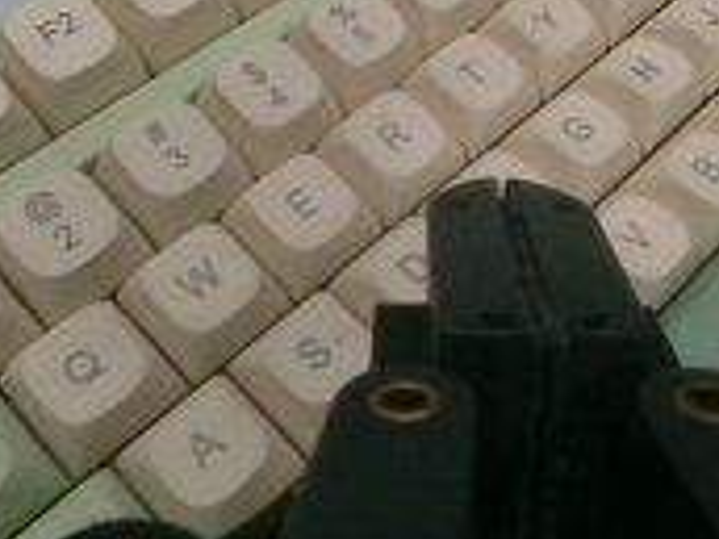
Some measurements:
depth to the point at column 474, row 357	7 centimeters.
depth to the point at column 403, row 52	15 centimeters.
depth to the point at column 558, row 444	7 centimeters.
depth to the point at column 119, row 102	14 centimeters.
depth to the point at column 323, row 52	15 centimeters.
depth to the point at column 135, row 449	12 centimeters.
